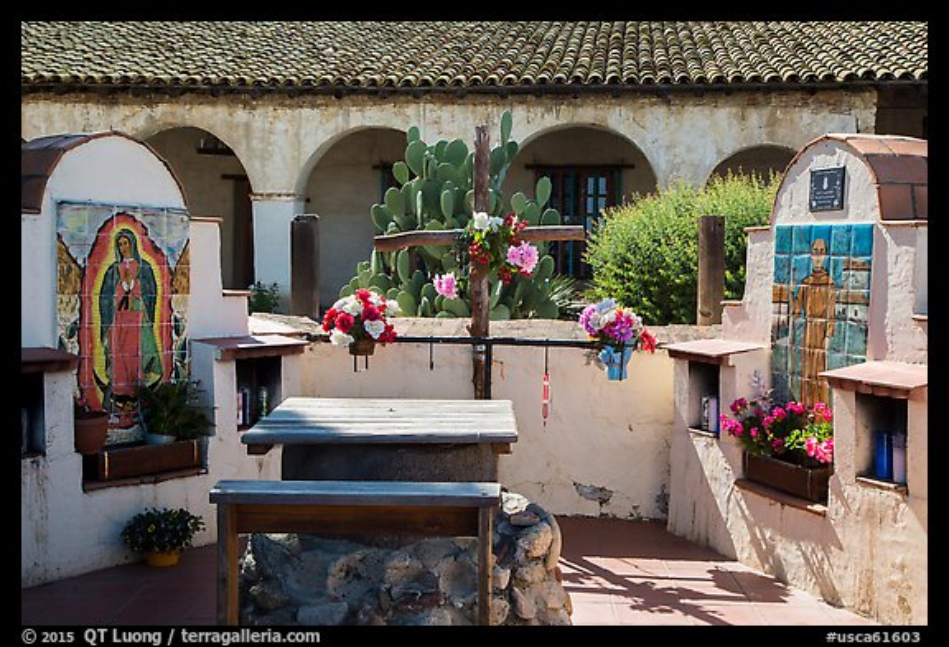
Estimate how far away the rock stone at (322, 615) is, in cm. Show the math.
Endpoints: (296, 613), (347, 613)
Physical span ≈ 23.8 cm
Span in the image = 347 - 296 = 51 px
Focal length ≈ 1180 px
Distance = focal length · physical span / span in the image = 1180 · 23.8 / 51 = 550.7 cm
